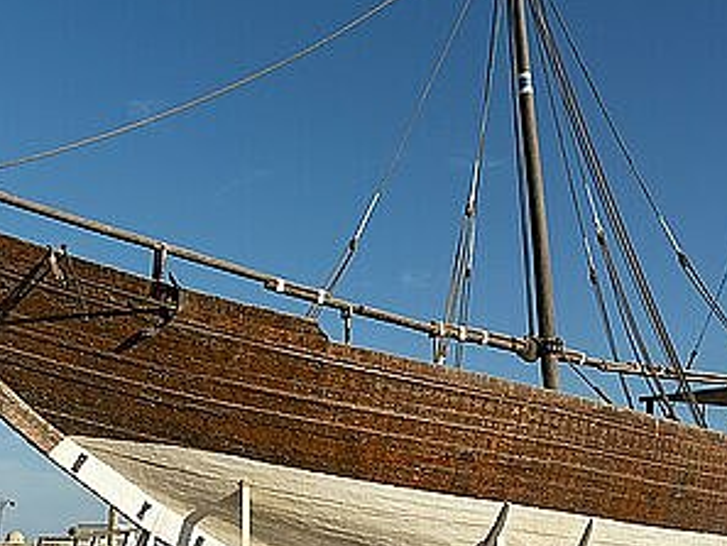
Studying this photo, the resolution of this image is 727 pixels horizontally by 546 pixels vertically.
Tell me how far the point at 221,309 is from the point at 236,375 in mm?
703

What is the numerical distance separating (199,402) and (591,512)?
5699mm

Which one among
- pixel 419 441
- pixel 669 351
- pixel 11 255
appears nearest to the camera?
pixel 11 255

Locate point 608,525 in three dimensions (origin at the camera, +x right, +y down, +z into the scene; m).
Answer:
(3.11, 3.20, 16.04)

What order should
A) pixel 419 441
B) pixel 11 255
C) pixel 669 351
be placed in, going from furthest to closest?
pixel 669 351, pixel 419 441, pixel 11 255

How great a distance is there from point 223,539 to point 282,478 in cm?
98

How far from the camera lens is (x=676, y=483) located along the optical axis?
17.1 metres

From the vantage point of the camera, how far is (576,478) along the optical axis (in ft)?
51.1

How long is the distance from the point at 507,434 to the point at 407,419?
1.52 meters

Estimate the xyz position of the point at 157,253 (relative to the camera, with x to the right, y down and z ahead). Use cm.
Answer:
(-202, -19, 1241)

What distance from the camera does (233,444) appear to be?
1290cm

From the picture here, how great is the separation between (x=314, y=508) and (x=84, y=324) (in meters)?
3.23

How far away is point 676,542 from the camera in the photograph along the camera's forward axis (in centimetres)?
1731

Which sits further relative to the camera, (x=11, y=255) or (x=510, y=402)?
(x=510, y=402)

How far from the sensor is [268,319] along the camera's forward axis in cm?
1300

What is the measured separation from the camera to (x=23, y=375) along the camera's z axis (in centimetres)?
1216

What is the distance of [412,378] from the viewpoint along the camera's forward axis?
13.9 meters

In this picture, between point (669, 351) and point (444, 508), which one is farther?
point (669, 351)

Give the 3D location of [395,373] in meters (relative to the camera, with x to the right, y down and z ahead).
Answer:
(0.35, 1.10, 13.78)

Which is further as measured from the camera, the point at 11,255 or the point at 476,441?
the point at 476,441

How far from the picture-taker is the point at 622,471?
1620 centimetres

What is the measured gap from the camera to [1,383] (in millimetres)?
12054

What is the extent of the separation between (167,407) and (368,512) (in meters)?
2.61
